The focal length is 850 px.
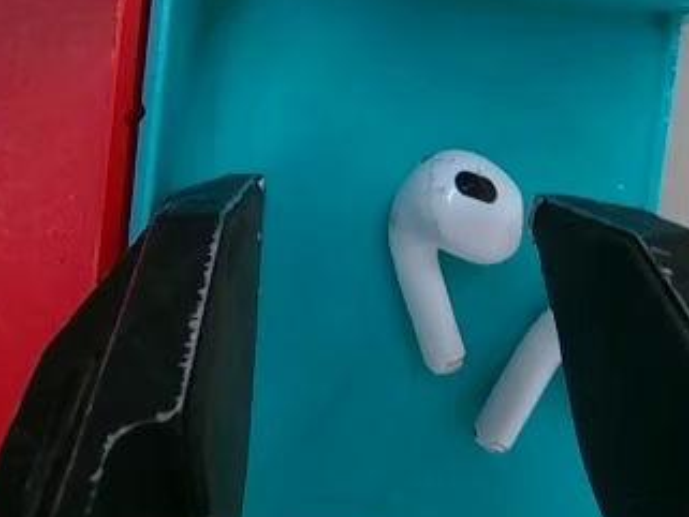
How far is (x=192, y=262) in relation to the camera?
0.076m

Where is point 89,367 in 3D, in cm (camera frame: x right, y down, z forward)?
(-2.0, 0.8, 6.7)

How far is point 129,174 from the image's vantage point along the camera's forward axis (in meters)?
0.101

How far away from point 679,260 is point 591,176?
0.050 m

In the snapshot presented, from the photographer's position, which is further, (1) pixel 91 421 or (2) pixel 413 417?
(2) pixel 413 417

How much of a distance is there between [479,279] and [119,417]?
7.3cm

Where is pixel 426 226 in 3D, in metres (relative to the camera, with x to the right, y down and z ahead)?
(0.011, -0.005, 0.115)

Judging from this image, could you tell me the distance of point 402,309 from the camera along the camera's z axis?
0.124m

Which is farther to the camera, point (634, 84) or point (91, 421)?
point (634, 84)

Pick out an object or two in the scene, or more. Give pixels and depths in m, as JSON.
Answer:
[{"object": "blue tray", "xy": [312, 74], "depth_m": 0.117}]

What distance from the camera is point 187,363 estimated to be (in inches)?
2.57

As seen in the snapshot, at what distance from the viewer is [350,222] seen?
0.399 ft

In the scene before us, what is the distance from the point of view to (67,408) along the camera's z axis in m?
0.064

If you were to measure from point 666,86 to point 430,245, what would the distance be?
0.042 meters

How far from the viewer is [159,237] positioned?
0.083 metres

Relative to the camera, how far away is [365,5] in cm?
11.6

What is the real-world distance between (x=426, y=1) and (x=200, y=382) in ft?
0.238
